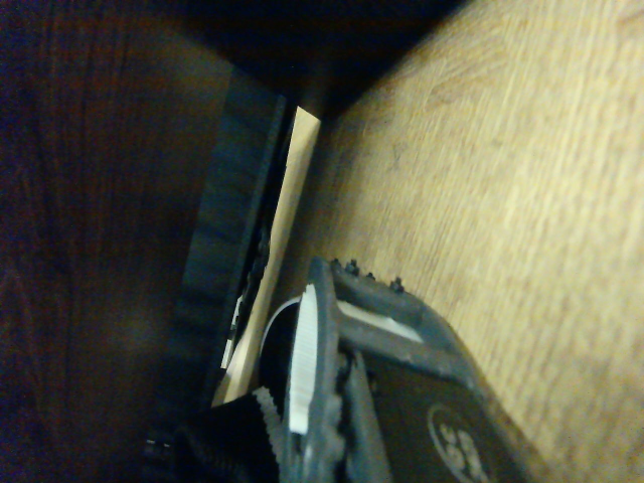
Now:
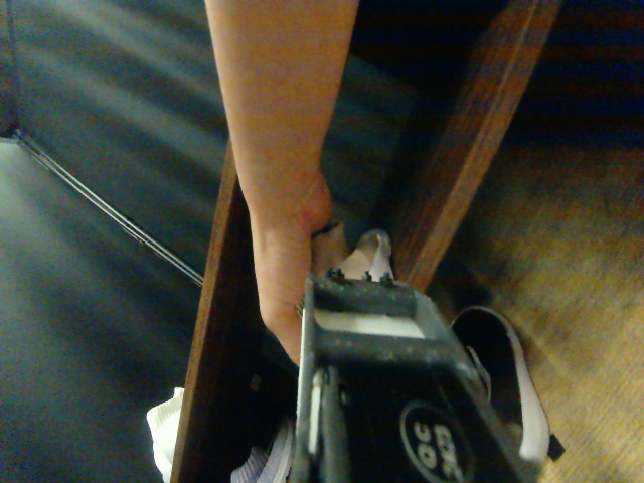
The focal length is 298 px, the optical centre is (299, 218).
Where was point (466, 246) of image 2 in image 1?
[291, 256]
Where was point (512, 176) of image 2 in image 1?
[326, 156]
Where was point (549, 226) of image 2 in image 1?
[350, 207]
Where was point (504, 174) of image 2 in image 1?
[321, 156]
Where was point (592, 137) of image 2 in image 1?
[387, 70]
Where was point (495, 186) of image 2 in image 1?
[314, 173]
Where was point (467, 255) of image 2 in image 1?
[291, 268]
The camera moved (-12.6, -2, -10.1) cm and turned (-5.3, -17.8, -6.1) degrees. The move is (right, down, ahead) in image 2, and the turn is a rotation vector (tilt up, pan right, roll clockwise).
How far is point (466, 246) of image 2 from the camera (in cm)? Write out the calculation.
Same point in image 1: (291, 256)
Lens distortion: small
With the camera's turn undone = (291, 256) rotated by (5.3, 17.8, 6.1) degrees = (383, 233)
Shift in x = 383 - 466 = -83 px
Pixels from centre = 383 - 299 = 84 px
Depth = (focal length * move right - pixels from centre * move ahead) / shift = (298 * (-12.6) - 84 * (-10.1)) / (-83) = (-3754.8 - (-848.4)) / (-83) = -2906.4 / (-83) = 35.0 cm
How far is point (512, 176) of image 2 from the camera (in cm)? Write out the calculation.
Same point in image 1: (326, 156)
Lens distortion: small
With the camera's turn undone = (326, 156) rotated by (5.3, 17.8, 6.1) degrees = (436, 129)
Shift in x = 436 - 512 = -76 px
Pixels from centre = 436 - 299 = 137 px
Depth = (focal length * move right - pixels from centre * move ahead) / shift = (298 * (-12.6) - 137 * (-10.1)) / (-76) = (-3754.8 - (-1383.7)) / (-76) = -2371.1 / (-76) = 31.2 cm
